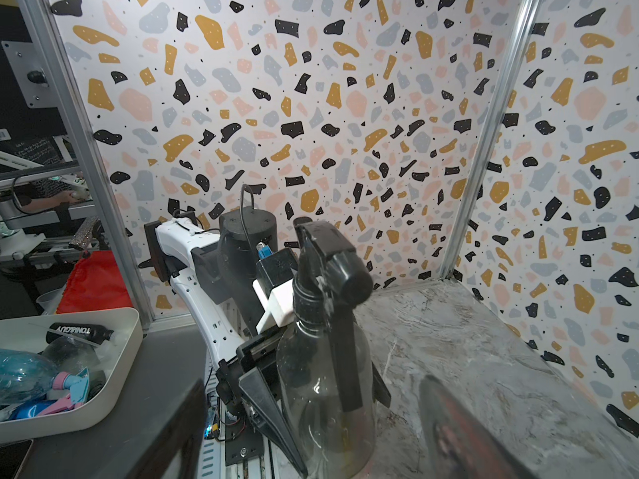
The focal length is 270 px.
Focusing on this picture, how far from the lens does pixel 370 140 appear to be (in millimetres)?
737

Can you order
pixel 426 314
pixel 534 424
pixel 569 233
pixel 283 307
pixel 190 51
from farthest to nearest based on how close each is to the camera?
pixel 426 314, pixel 569 233, pixel 534 424, pixel 190 51, pixel 283 307

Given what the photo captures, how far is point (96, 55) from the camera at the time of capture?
19.34 inches

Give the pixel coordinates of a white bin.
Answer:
[130,332]

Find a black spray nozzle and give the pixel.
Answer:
[330, 256]

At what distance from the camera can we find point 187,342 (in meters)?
0.696

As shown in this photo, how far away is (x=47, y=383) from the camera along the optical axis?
20.17 inches

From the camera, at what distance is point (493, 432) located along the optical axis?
1.840 ft

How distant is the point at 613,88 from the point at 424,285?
633 mm

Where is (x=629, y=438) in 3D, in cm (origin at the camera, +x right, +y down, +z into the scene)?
(65.0, 38.8, 57.9)

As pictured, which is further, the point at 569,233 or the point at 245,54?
the point at 569,233

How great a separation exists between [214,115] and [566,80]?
0.808 metres

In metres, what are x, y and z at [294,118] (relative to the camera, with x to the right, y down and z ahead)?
(-0.062, -0.276, 0.657)

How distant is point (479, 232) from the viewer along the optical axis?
0.894 metres

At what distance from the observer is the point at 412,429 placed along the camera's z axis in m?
0.558

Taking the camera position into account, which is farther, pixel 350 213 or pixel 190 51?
pixel 350 213

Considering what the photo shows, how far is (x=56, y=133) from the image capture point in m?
0.606

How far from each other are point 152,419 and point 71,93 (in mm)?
606

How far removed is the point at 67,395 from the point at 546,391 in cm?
103.1
